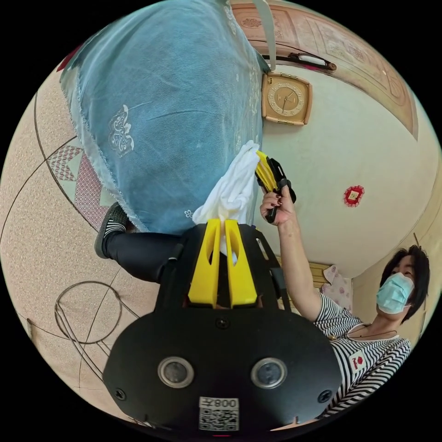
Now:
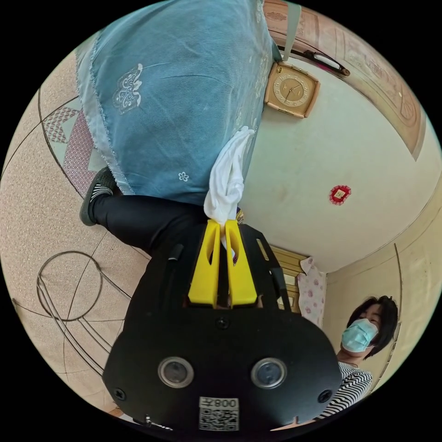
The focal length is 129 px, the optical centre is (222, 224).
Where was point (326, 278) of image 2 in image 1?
[351, 284]
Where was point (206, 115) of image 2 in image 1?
[200, 152]
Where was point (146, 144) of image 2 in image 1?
[149, 186]
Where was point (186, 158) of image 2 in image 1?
[189, 197]
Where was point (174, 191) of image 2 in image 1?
[183, 227]
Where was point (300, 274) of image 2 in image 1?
[325, 285]
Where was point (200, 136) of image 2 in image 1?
[199, 174]
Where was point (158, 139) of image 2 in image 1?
[159, 181]
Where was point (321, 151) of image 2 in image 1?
[327, 155]
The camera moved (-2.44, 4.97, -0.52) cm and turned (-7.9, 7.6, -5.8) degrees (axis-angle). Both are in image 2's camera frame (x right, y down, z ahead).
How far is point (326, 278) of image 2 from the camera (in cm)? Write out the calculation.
Same point in image 1: (351, 284)
Lens distortion: too large to triangulate
Depth by eye ~ 313.6 cm
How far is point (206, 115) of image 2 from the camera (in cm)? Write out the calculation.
Same point in image 1: (200, 152)
Lens distortion: too large to triangulate
Depth by eye ~ 22.1 cm
